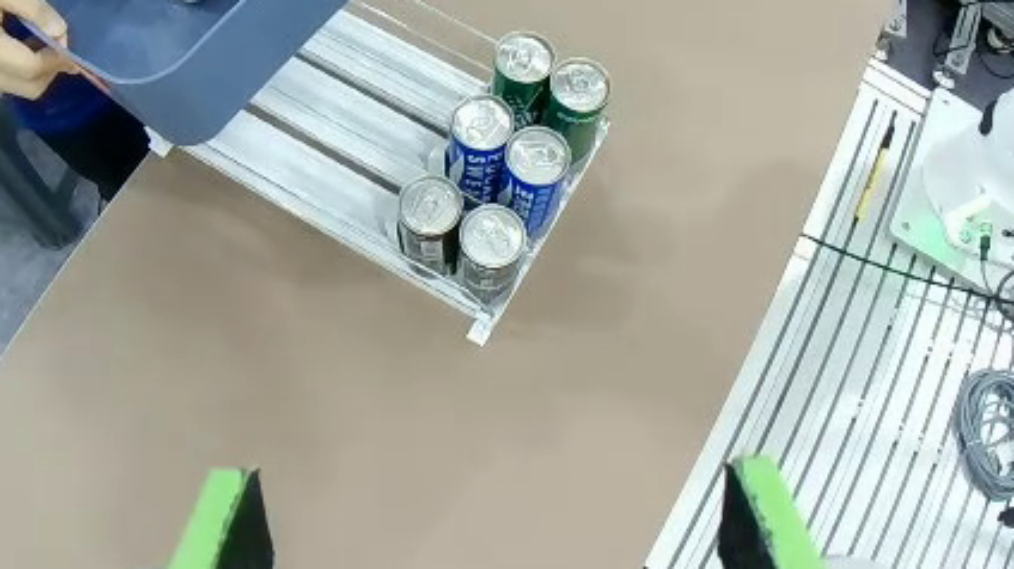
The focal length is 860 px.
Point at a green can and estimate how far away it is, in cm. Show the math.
Location: (579, 82)
Endpoints: (548, 104), (604, 116)
Apparent size = √((604 − 548)² + (116 − 104)²) = 57 px
True size ≈ 4.7 cm
Distance = focal length × true size / apparent size = 860 × 4.7 / 57 = 70.9 cm
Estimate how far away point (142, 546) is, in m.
0.66
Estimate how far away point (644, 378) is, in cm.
75.6
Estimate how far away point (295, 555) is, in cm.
67.5
